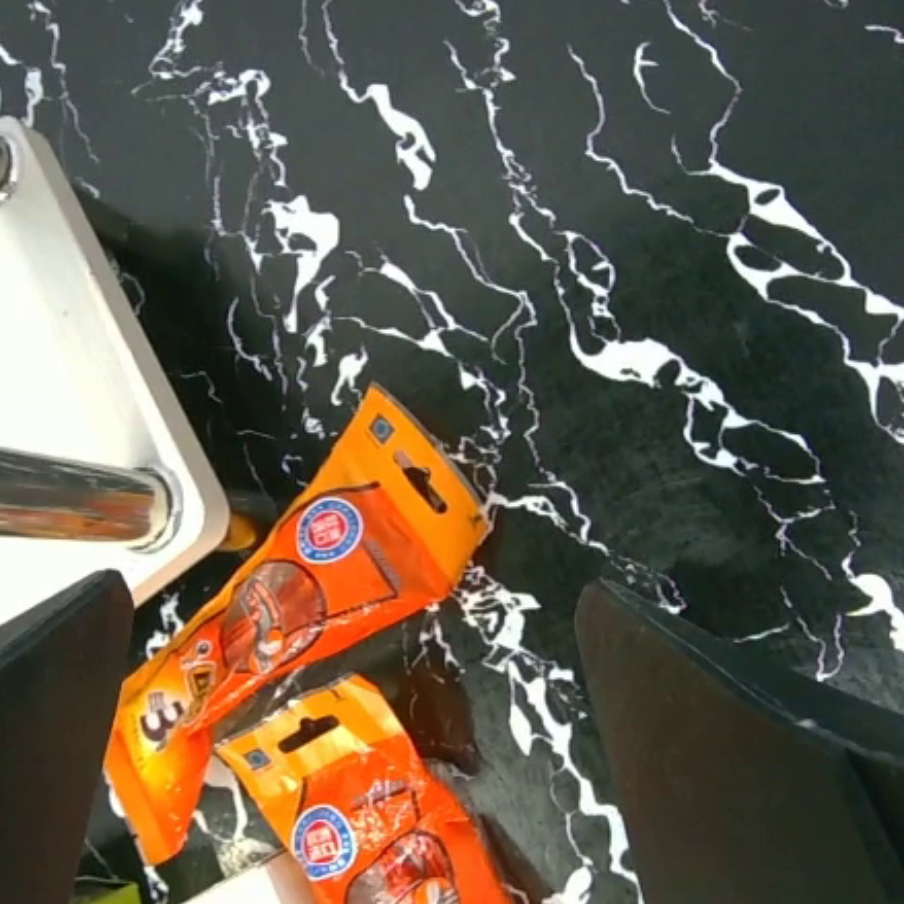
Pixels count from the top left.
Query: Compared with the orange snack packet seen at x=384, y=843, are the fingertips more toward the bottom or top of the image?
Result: top
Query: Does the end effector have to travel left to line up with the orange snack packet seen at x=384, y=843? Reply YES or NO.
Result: NO
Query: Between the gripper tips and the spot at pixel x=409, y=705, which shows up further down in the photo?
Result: the spot at pixel x=409, y=705
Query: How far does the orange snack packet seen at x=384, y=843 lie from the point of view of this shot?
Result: 0.262 meters
